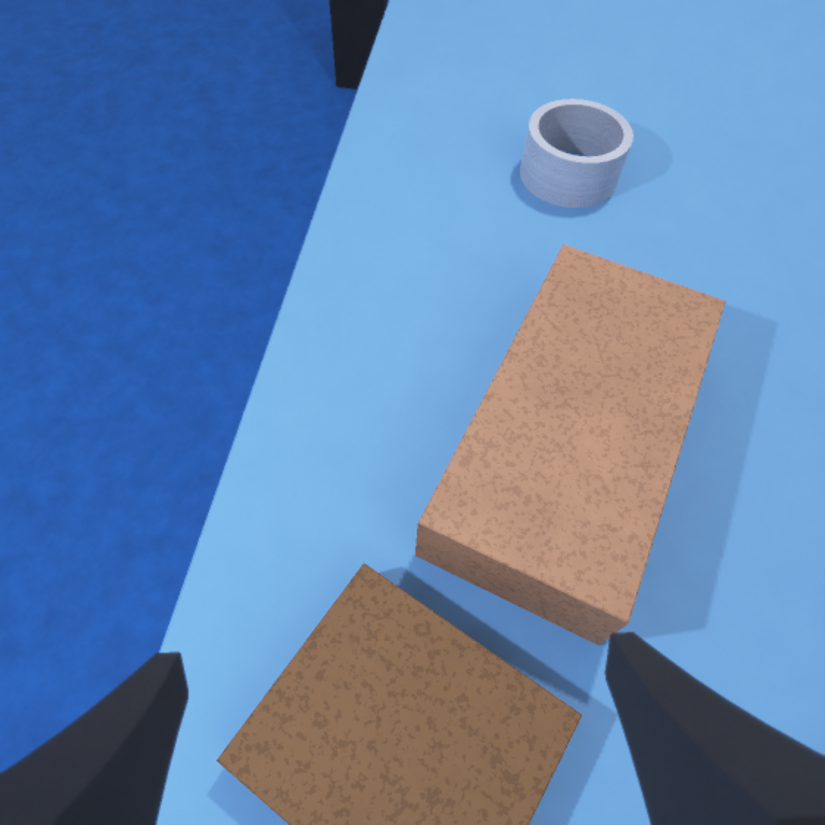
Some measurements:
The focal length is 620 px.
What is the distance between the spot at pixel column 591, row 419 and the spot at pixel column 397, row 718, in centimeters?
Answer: 20.5 cm.
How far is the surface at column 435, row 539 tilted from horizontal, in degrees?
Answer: 89 degrees.
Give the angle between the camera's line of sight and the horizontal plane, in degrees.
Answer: 58 degrees.
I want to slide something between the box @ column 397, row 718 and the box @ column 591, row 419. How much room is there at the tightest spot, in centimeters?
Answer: 2.8 cm.
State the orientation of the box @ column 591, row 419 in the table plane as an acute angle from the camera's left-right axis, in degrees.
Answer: 64 degrees.
